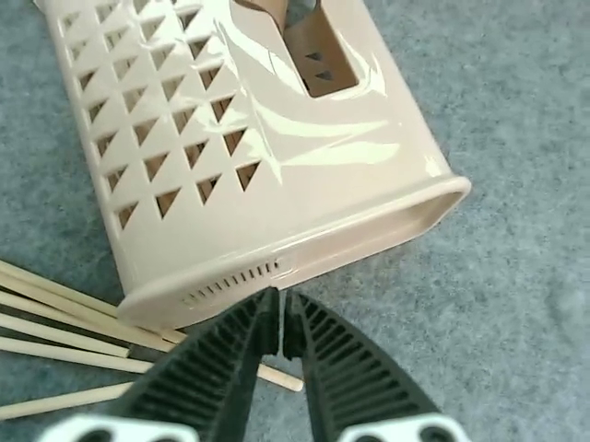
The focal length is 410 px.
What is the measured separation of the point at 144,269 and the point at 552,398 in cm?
19.5

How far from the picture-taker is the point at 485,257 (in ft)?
0.73

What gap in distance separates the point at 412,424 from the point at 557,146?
233 mm

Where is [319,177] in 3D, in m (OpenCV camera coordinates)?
(0.005, -0.017, 0.156)

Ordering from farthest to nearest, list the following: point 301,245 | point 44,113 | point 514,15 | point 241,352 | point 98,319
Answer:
point 514,15, point 44,113, point 98,319, point 301,245, point 241,352

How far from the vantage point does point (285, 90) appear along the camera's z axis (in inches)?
6.63

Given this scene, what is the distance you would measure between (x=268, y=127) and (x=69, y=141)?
0.14m

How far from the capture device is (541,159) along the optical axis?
24.6 centimetres

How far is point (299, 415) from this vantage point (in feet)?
0.63

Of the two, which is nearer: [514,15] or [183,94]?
[183,94]

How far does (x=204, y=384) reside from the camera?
0.290 feet

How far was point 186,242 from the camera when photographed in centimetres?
14.8

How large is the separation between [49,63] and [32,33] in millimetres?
29

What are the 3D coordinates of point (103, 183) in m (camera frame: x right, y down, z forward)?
(-0.077, -0.014, 0.158)

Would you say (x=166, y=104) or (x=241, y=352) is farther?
(x=166, y=104)

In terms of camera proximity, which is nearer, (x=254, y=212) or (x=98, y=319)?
(x=254, y=212)

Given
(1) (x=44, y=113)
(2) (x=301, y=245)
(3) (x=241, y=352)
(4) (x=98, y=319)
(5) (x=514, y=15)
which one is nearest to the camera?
(3) (x=241, y=352)

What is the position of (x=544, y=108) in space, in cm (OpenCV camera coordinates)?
(14.8, -7.0, 25.9)

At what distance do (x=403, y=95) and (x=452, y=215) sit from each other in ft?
0.29

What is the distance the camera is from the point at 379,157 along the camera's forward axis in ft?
0.53

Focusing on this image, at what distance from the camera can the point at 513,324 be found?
211 millimetres

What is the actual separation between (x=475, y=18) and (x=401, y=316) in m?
0.21

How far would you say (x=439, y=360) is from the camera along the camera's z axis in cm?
20.3
